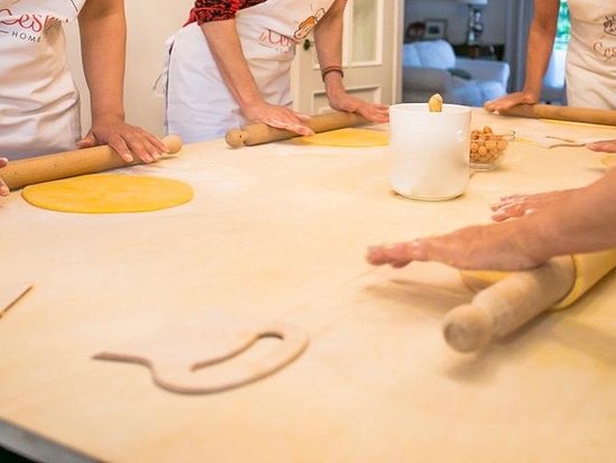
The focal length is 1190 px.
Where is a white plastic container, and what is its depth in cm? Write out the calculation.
Location: (429, 150)
Edge pixels: (426, 103), (431, 200)
Size in pixels = √((431 - 426)² + (200 - 103)²) = 97 px
Real size ≈ 15.8 cm
Depth = focal length × real size / size in pixels = 1190 × 15.8 / 97 = 193.8 cm
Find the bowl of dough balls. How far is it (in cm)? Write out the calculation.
Location: (488, 147)
Edge pixels: (469, 165), (505, 130)
Size in pixels = √((505 - 469)² + (165 - 130)²) = 50 px
Real size ≈ 9.2 cm
Depth = focal length × real size / size in pixels = 1190 × 9.2 / 50 = 219.0 cm
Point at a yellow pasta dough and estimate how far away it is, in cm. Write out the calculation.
Location: (109, 193)
Edge pixels: (21, 193), (192, 193)
Size in pixels = 192 - 21 = 171 px
Real size ≈ 27.6 cm
Depth = focal length × real size / size in pixels = 1190 × 27.6 / 171 = 192.1 cm
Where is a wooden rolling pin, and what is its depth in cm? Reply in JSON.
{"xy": [524, 295], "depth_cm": 143.1}
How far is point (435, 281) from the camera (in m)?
1.591
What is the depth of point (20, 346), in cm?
141.0
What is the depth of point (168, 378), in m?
1.341
